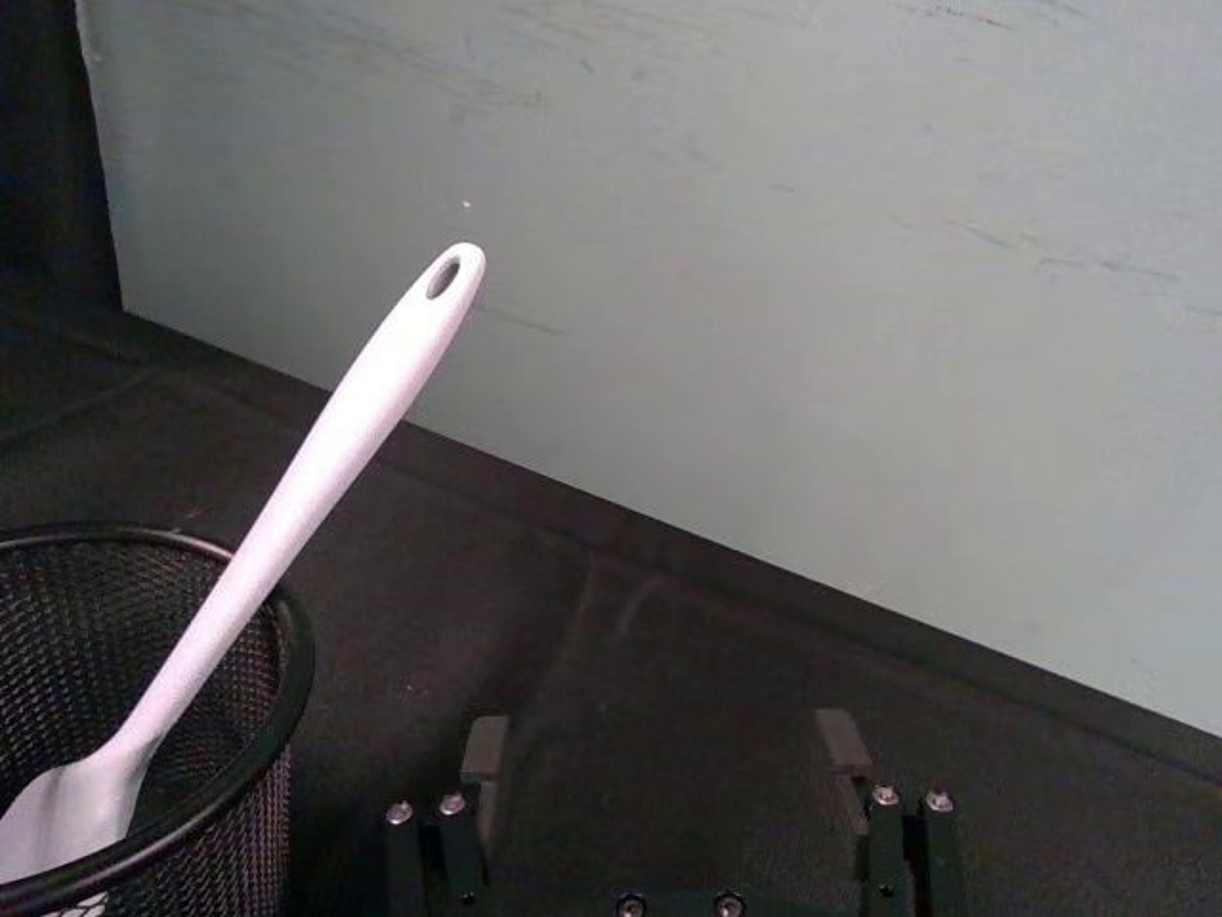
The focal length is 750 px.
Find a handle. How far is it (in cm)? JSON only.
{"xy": [409, 342], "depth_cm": 16.0}
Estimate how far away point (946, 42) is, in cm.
51.6
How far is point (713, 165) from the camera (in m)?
0.602
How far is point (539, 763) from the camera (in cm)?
27.0
